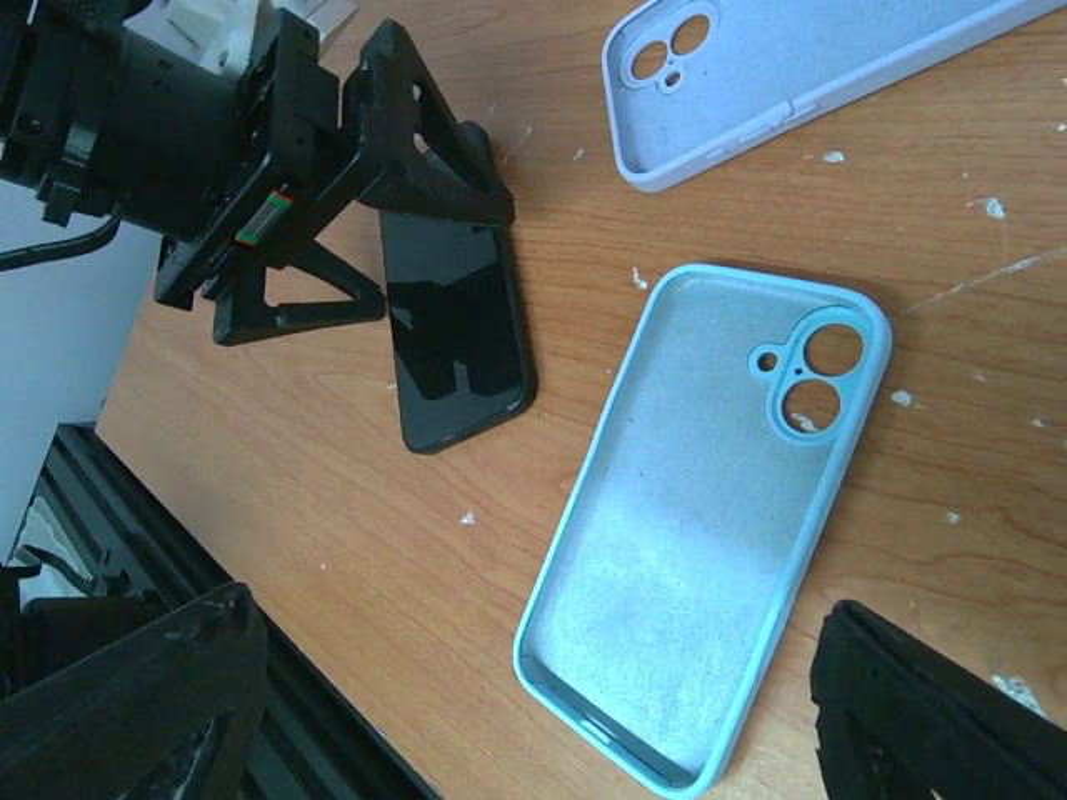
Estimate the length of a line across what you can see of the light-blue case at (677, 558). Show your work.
True size ≈ 15.1 cm
Endpoints: (602, 750), (788, 279)
Size in pixels = √((788 - 602)² + (750 - 279)²) = 506 px
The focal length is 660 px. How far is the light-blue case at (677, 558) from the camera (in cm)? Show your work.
Depth = focal length × true size / size in pixels = 660 × 15.1 / 506 = 19.7 cm
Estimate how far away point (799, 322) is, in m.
0.195
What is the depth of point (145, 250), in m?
0.588
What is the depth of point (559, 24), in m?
0.295
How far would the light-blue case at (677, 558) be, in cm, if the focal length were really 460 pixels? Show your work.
Depth = focal length × true size / size in pixels = 460 × 15.1 / 506 = 13.7 cm
